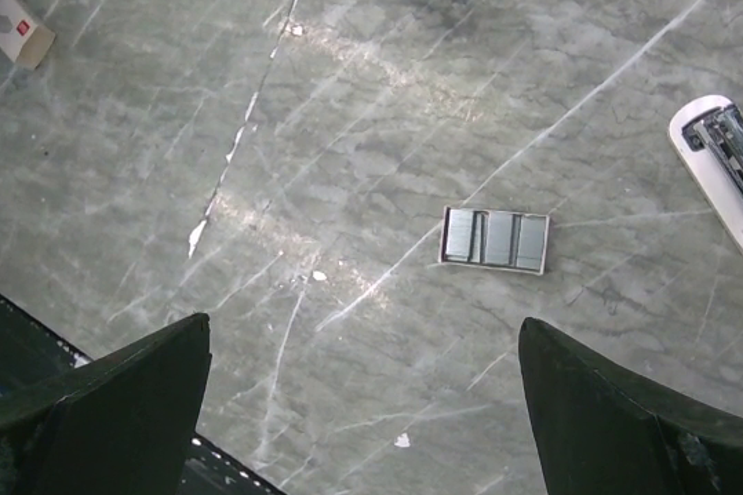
the small box at x=3, y=15 lateral offset from the jaws: left 0.25 metres
forward gap from the gripper tips along the gripper's pointing direction to the small box at x=3, y=15: 0.27 metres
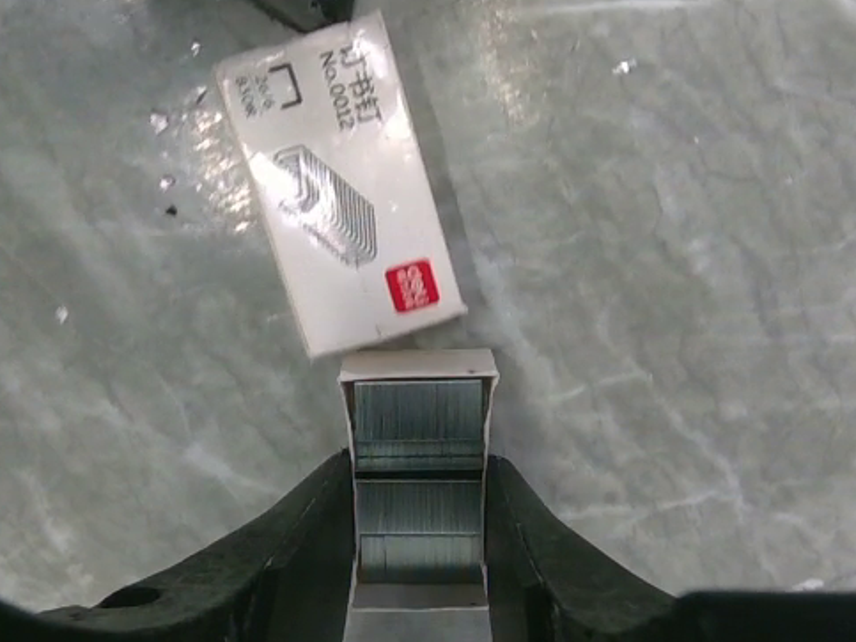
forward gap from the gripper tips along the gripper's pointing direction to the small box at x=318, y=112: 0.03 metres
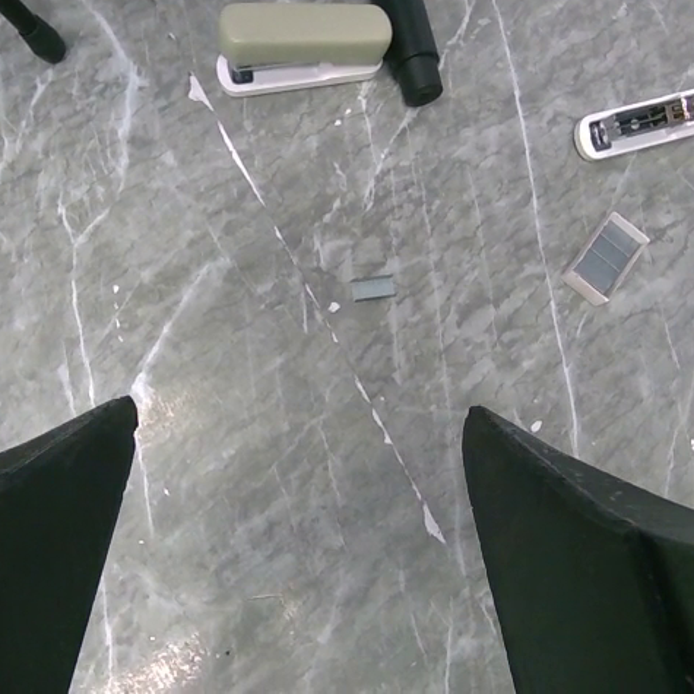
forward gap from the gripper tips along the gripper's pointing direction to the stapler at x=279, y=47: 0.26 metres
